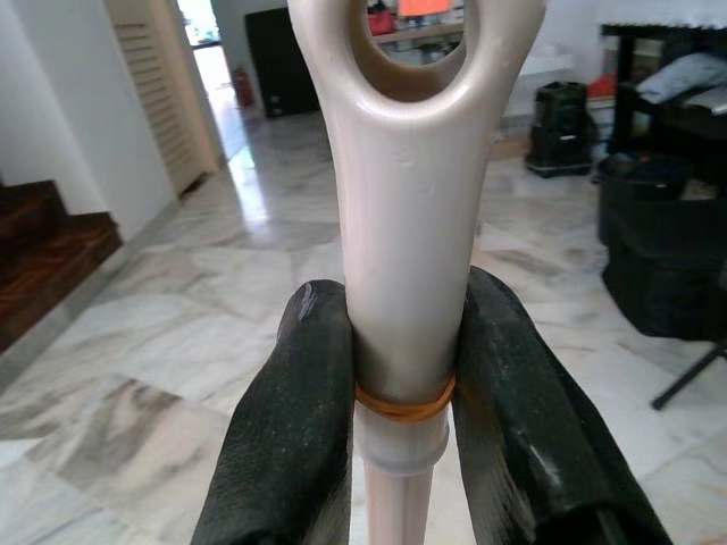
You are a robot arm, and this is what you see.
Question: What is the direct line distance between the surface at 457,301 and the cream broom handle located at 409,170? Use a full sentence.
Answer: The Euclidean distance from the surface at 457,301 to the cream broom handle located at 409,170 measures 0.025 m.

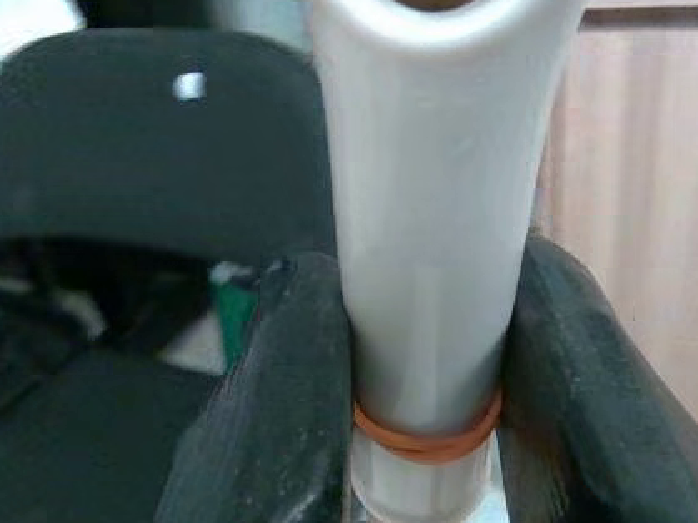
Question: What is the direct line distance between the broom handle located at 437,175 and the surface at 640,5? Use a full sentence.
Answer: The Euclidean distance from the broom handle located at 437,175 to the surface at 640,5 measures 0.597 m.

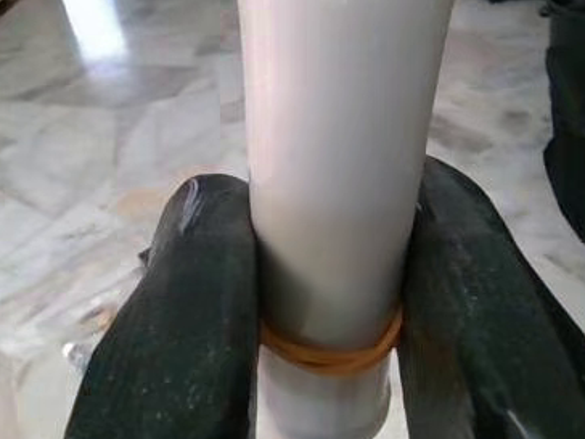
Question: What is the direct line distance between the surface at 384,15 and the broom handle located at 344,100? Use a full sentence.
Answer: The Euclidean distance from the surface at 384,15 to the broom handle located at 344,100 measures 0.009 m.

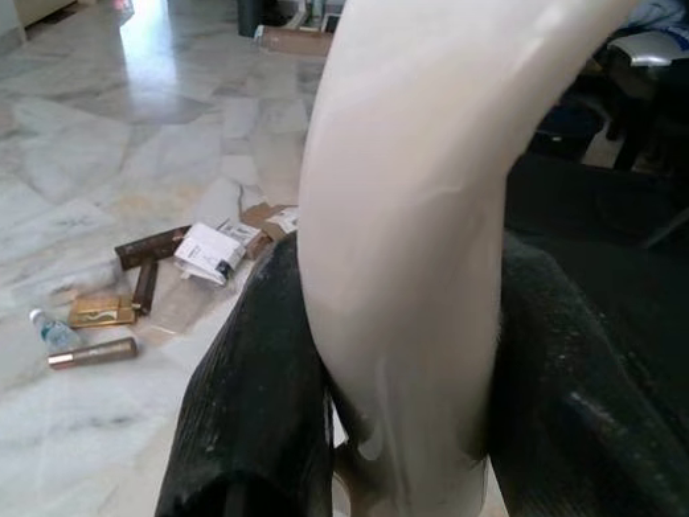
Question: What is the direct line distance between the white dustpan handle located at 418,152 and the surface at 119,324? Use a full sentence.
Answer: The Euclidean distance from the white dustpan handle located at 418,152 to the surface at 119,324 measures 1.140 m.

